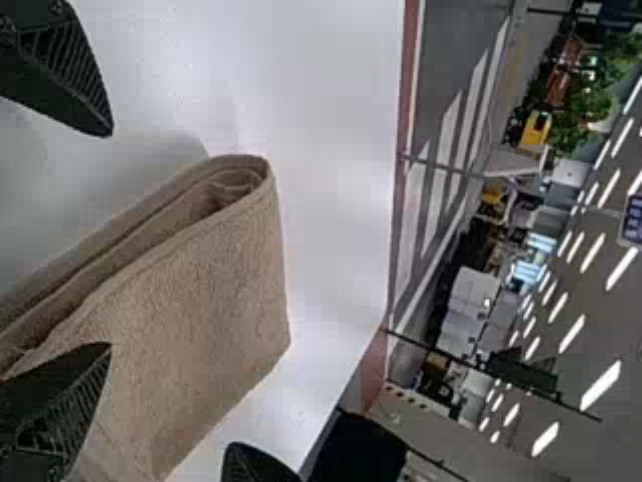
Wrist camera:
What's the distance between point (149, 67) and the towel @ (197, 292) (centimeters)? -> ~12.1 centimeters
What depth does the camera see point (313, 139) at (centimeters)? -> ~39.0 centimeters
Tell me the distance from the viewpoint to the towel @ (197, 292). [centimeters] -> ~24.1 centimeters
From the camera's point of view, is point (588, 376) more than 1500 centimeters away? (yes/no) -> no
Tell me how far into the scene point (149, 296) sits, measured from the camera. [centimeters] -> ~21.0 centimeters
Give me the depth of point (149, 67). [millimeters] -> ~208 millimeters
